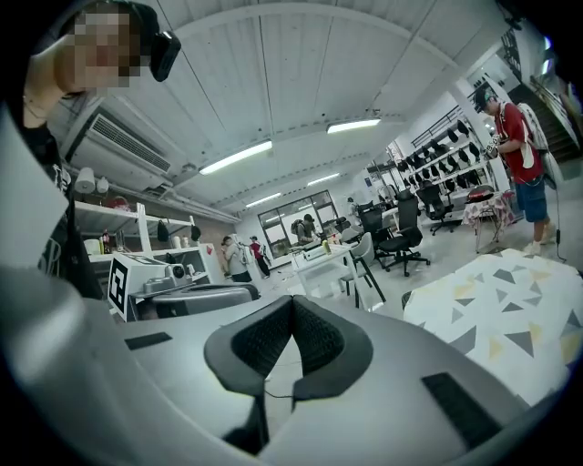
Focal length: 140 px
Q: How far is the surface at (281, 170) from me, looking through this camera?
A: 148.0 in, roughly.
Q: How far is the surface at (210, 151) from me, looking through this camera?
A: 78.8 in, roughly.
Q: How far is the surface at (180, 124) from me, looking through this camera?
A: 48.4 in, roughly.
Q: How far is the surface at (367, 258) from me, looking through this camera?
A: 53.0 in, roughly.
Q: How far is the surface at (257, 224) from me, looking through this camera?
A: 185.9 in, roughly.
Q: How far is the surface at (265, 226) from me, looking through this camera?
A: 185.2 in, roughly.
